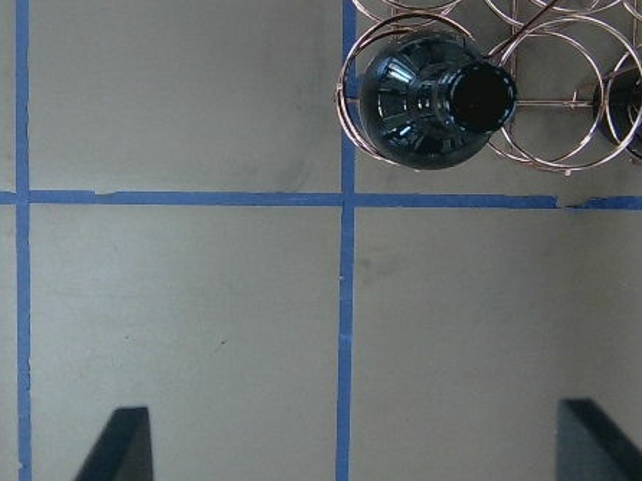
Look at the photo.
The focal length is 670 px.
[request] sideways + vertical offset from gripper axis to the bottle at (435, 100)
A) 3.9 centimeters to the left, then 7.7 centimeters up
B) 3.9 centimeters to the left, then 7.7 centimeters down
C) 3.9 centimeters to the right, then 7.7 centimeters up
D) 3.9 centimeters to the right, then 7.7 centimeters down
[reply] C) 3.9 centimeters to the right, then 7.7 centimeters up
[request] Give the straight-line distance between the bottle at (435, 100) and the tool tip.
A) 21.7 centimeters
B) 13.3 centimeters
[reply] B) 13.3 centimeters
